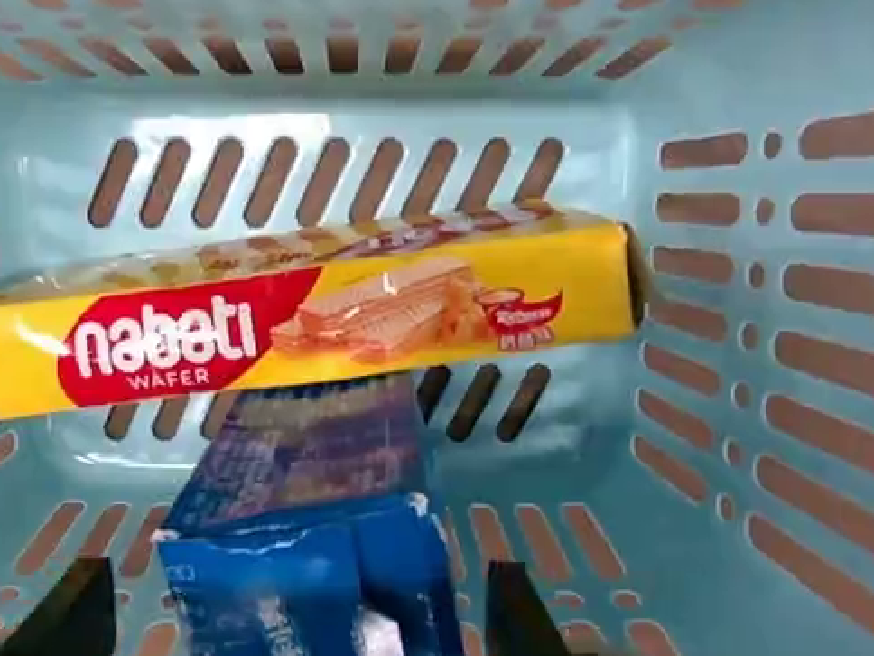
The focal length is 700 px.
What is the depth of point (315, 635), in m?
0.14
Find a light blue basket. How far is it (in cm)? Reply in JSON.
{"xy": [771, 178], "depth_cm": 20.4}
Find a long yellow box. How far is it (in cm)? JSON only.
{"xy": [302, 320], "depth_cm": 20.5}
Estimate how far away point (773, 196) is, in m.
0.20
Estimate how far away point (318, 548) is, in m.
0.13
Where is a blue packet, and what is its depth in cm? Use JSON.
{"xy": [320, 647], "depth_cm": 13.6}
